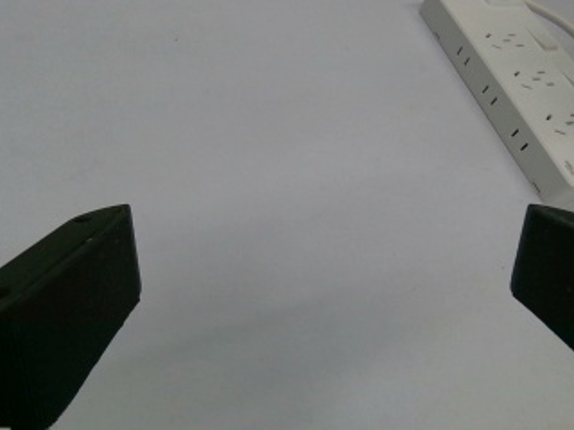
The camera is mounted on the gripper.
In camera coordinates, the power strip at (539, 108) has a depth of 0.269 m.
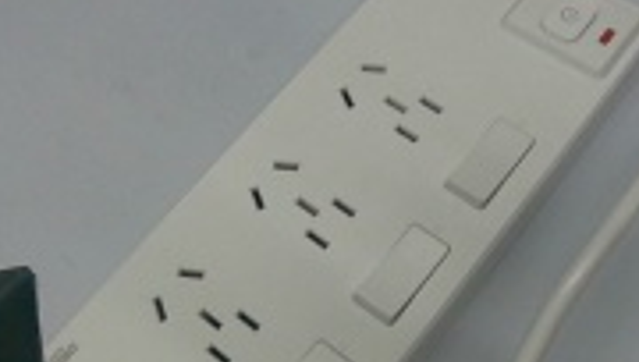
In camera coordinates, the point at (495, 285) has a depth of 0.239 m.
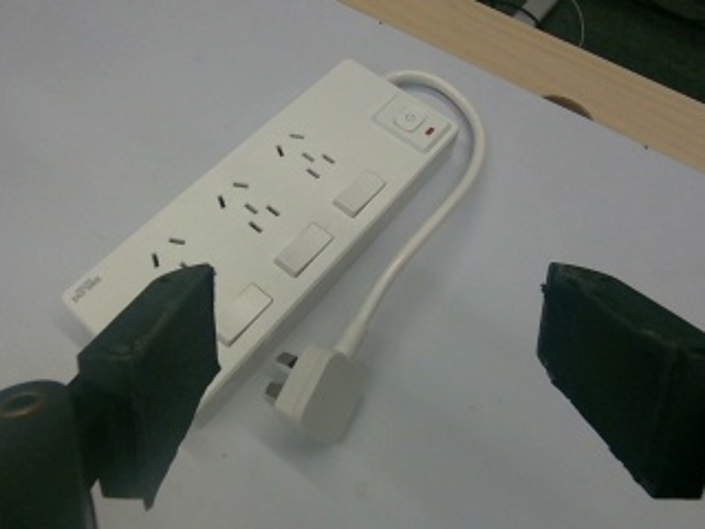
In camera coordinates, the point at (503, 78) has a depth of 0.364 m.
